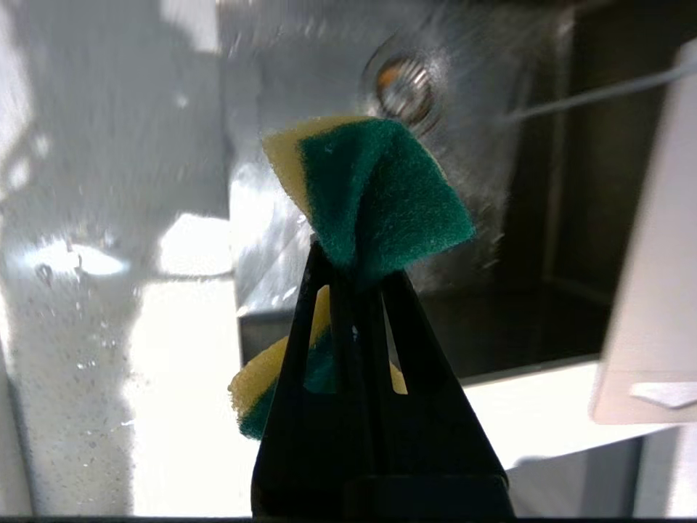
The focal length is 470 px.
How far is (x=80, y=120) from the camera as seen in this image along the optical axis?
0.293m

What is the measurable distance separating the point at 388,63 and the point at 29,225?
0.453m

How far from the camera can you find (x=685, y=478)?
1.982ft

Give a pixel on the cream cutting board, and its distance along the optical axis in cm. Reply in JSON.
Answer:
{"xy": [693, 240], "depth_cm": 51.8}

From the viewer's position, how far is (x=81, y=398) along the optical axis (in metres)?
0.333

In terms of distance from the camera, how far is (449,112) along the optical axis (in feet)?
2.112

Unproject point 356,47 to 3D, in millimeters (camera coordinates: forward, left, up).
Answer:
(571, -8, 256)

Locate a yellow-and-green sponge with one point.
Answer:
(380, 189)

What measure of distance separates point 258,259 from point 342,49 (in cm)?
27.0

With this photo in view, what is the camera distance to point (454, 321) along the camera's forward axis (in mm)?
572

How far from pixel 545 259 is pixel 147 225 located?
56.1 centimetres

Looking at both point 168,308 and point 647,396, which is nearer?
point 168,308

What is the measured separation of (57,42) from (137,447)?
29.3 centimetres

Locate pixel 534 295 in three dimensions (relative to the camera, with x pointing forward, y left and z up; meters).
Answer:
(0.668, -0.252, -0.046)

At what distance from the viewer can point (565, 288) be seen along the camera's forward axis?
0.674 metres

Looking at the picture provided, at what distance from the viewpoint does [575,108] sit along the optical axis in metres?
0.637

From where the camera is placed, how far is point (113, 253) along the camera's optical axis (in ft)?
1.047

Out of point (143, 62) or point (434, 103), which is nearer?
point (143, 62)

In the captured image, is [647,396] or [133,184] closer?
[133,184]
